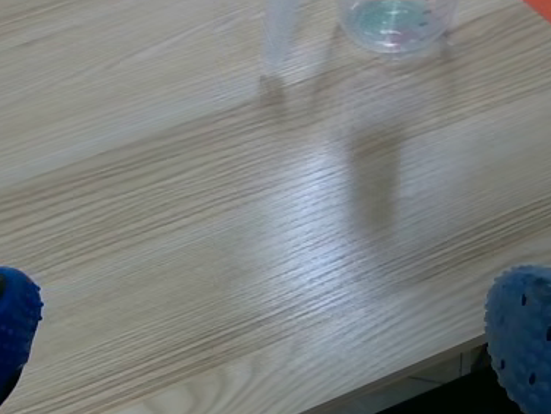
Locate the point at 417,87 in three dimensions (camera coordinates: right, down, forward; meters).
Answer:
(0.088, -0.075, 0.383)

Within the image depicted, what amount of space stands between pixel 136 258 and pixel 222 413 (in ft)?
0.334

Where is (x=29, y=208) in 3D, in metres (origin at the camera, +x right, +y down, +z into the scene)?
(-0.150, 0.000, 0.341)

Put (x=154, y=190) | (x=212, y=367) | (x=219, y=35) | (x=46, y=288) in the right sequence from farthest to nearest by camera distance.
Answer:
(x=219, y=35)
(x=154, y=190)
(x=46, y=288)
(x=212, y=367)

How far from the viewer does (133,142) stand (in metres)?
0.369

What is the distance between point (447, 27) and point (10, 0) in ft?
1.124

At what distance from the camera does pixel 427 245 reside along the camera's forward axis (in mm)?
313

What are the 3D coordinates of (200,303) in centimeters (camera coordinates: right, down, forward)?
(-3.9, 5.1, 29.7)

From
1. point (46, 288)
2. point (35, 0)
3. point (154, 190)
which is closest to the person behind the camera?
point (46, 288)

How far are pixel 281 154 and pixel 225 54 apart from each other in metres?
0.102

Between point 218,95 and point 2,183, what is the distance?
15.1 cm

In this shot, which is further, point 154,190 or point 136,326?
point 154,190

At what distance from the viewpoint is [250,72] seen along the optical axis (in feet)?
1.318

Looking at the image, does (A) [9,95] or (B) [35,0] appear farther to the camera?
(B) [35,0]

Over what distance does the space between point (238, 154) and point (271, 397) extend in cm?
15.4

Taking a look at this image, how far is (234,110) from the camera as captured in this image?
38.0 centimetres

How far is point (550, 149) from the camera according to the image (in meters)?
0.348

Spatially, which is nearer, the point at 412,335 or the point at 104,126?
the point at 412,335

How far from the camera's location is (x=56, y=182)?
0.352 meters

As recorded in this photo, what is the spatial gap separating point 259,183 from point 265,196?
11 mm

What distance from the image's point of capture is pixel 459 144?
1.161 feet

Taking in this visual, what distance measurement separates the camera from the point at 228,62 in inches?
16.11

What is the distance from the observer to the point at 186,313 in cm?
29.4
